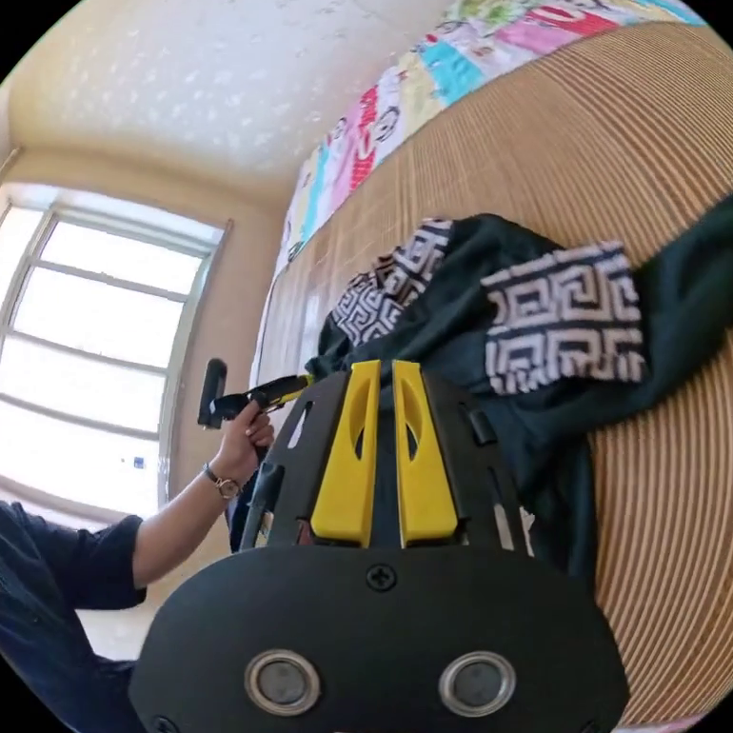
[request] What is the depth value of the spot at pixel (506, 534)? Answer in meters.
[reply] 0.053 m
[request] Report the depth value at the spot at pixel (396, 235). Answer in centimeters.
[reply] 39.8 cm
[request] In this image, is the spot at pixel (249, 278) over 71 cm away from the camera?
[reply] yes
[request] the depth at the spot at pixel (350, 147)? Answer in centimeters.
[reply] 71.2 cm
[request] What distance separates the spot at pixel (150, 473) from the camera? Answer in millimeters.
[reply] 1058 mm
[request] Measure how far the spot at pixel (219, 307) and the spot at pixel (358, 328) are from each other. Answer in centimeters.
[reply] 122.3 cm
